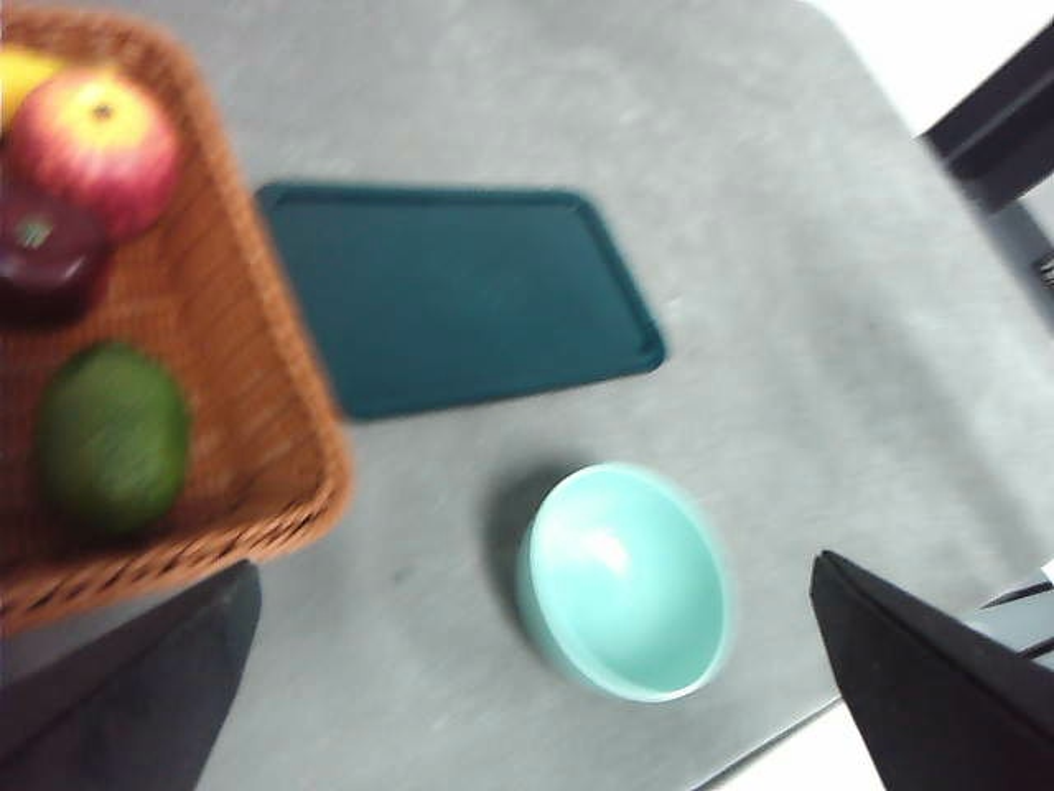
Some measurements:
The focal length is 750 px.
The avocado and the brown wicker basket: which of them is farther from the lens?
=> The brown wicker basket is further away.
need distance the avocado at (112, 437) to the brown wicker basket at (272, 355)
Use centimetres. Round it.
=> Around 8 centimeters, point to point.
